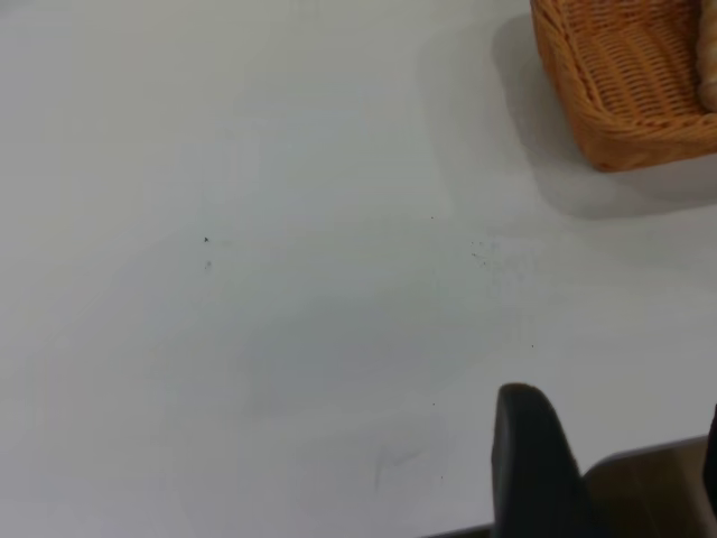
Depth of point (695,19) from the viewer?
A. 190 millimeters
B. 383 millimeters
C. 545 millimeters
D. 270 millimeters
C
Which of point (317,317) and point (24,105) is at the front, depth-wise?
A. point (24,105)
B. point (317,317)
B
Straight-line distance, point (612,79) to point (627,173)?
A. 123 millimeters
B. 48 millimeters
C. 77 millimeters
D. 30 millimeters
C
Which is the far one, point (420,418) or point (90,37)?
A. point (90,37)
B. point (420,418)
A
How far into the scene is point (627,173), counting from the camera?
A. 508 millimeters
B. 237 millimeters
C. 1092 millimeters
A
